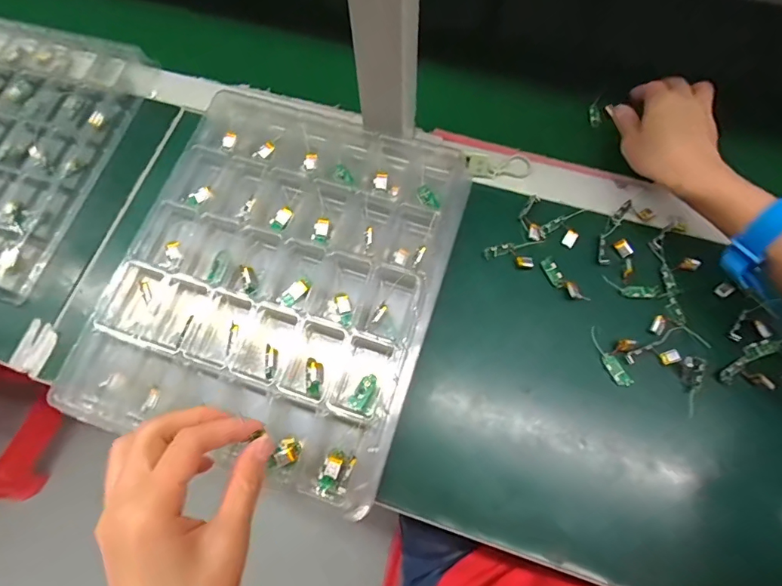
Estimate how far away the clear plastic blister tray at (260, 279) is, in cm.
36.8
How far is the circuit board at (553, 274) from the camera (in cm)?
40.4
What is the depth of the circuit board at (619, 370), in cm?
37.0
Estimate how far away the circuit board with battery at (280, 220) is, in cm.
38.0
